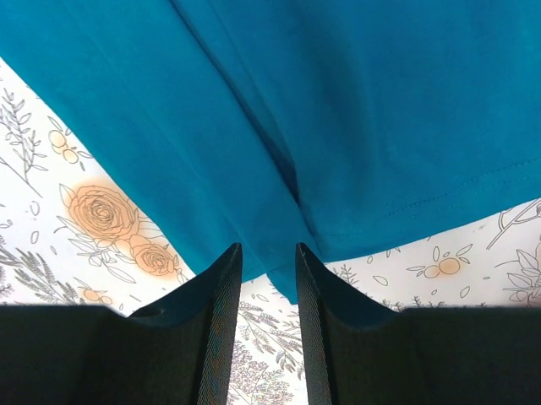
Which way is the teal-blue cloth seen at (350, 128), left or right of the gripper jaws?
right
Does the TCP fall short of the teal-blue cloth seen at (350, 128) after 3 inches along its heading? (Y/N)
N
